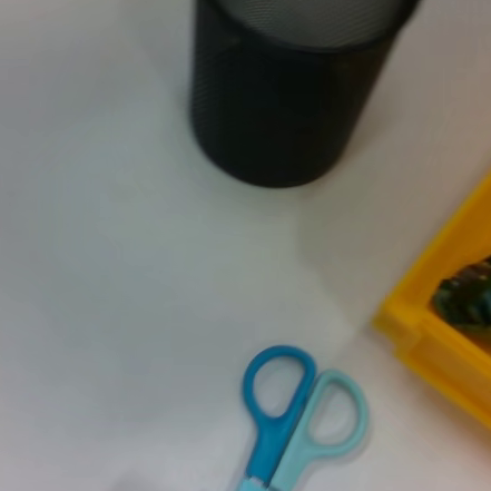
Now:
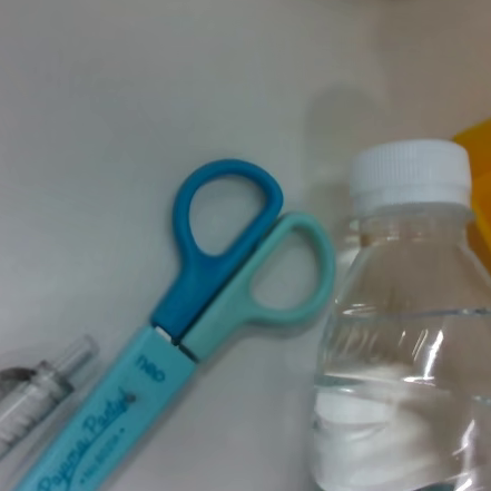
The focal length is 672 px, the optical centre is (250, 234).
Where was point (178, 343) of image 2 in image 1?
[268, 486]
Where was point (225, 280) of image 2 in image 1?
[289, 432]
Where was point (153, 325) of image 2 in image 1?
[248, 477]
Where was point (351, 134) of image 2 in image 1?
[353, 300]
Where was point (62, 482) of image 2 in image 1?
out of view
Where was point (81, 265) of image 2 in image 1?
[193, 448]
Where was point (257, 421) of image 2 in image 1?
out of view
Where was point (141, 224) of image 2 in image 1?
[225, 408]
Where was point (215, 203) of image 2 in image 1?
[270, 379]
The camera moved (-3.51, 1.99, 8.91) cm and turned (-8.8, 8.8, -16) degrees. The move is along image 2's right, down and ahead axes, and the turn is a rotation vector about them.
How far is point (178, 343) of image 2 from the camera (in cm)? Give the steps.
Match in image 1: (268, 486)
Lens distortion: small
Corrected for the turn = (268, 486) rotated by (8.8, -8.8, 16) degrees = (113, 359)
Parallax in x = 113 - 178 = -65 px
Pixels from centre = 113 - 250 = -137 px
Depth = (focal length * move right - pixels from centre * move ahead) / parallax = (672 * (-3.51) - (-137) * 8.91) / (-65) = (-2358.72 - (-1220.67)) / (-65) = -1138.05 / (-65) = 17.5 cm
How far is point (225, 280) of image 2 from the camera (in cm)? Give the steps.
Match in image 1: (289, 432)
Lens distortion: small
Corrected for the turn = (289, 432) rotated by (8.8, -8.8, 16) degrees = (146, 315)
Parallax in x = 146 - 225 = -79 px
Pixels from centre = 146 - 250 = -104 px
Depth = (focal length * move right - pixels from centre * move ahead) / parallax = (672 * (-3.51) - (-104) * 8.91) / (-79) = (-2358.72 - (-926.64)) / (-79) = -1432.08 / (-79) = 18.1 cm
